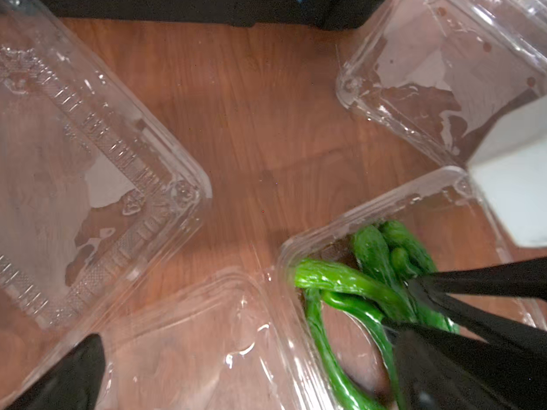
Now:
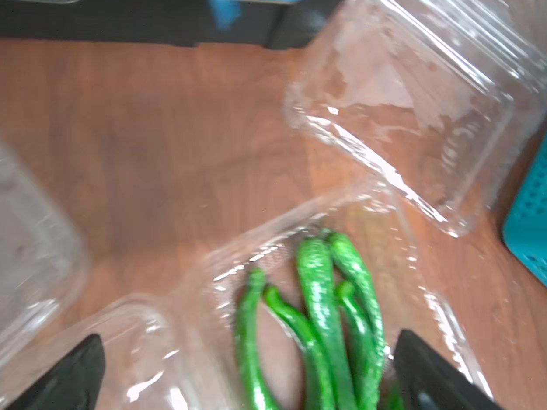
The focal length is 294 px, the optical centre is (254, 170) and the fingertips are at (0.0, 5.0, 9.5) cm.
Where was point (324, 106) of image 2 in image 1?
[376, 86]
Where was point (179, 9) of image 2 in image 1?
out of view
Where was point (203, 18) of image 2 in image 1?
out of view
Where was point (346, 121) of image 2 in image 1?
[399, 101]
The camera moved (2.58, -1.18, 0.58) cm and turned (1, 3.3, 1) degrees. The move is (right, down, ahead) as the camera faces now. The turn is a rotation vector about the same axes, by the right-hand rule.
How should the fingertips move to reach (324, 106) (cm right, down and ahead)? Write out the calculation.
Same point in image 1: (376, 86)
Lens distortion: small
Without the rotation = (376, 86) rotated by (-1, -3.3, -1) degrees = (355, 91)
Shift in x = 355 − 324 = 31 px
Pixels from centre = 355 − 254 = 101 px
Depth = (focal length × move right − pixels from centre × move ahead) / shift = (294 × 2.58 − 101 × 0.58) / 31 = (758.52 − 58.58) / 31 = 699.94 / 31 = 22.6 cm
Right of the camera ≈ 5.3 cm
Down from the camera ≈ -4.6 cm
From the fingertips = (right, down, depth) − fingertips = (5.3, -4.6, 22.6) − (0.0, 5.0, 9.5) = (5.3, -9.6, 13.1) cm
Between the fingers? no
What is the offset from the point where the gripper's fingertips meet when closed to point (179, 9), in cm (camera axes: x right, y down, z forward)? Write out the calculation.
Same point in image 1: out of view, so can't triangulate
Estimated depth ≈ 16.7 cm
Right of the camera ≈ -4.3 cm
Down from the camera ≈ -8.6 cm
From the fingertips = (right, down, depth) − fingertips = (-4.3, -8.6, 16.7) − (0.0, 5.0, 9.5) = (-4.3, -13.6, 7.2) cm
Between the fingers? no
